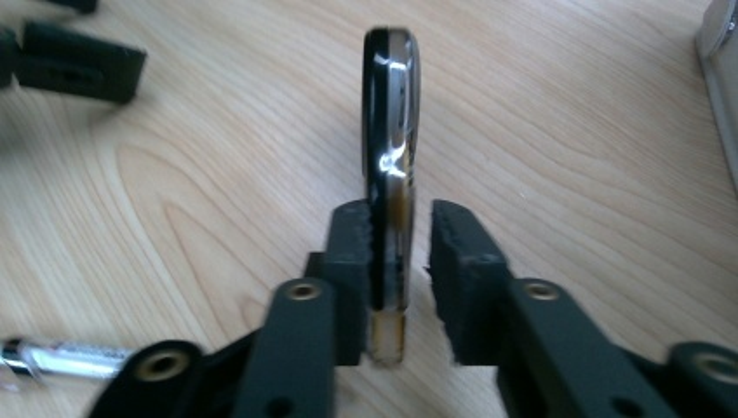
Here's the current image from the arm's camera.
Who's closer to the camera, pixel (201, 392) or pixel (401, 397)?
a: pixel (201, 392)
b: pixel (401, 397)
Answer: a
Estimate depth: pixel (300, 35).
a: 186 mm
b: 272 mm
c: 127 mm
Answer: a
Please tell me the depth of pixel (194, 133) as seen from the camera.
a: 157 mm
b: 34 mm
c: 73 mm
Answer: a
Looking at this photo, what's the depth of pixel (493, 107)?
a: 83 mm
b: 159 mm
Answer: b
How far away from the viewer does pixel (523, 197) sit?
a: 604 mm
b: 288 mm
c: 137 mm
Answer: c
How far into the scene is pixel (232, 333), counting from the camera?
a: 116 mm
b: 44 mm
c: 72 mm
d: 27 mm
Answer: a
